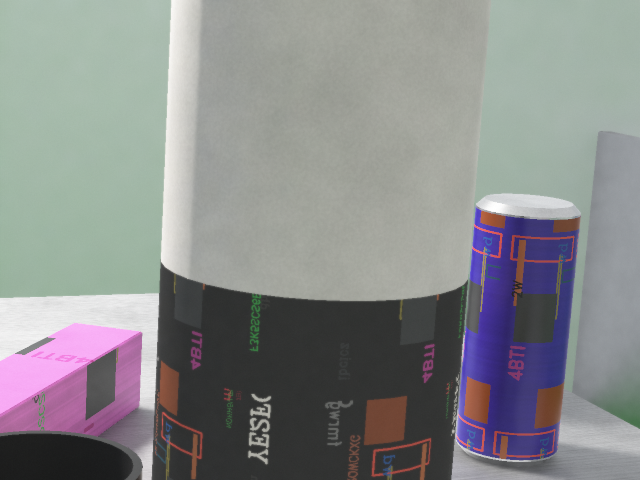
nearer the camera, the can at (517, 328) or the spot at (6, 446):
spot at (6, 446)
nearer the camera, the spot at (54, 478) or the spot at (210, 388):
spot at (210, 388)
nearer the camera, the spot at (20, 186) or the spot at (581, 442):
spot at (581, 442)
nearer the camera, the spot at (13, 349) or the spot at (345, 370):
spot at (345, 370)
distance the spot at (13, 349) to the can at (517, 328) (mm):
338
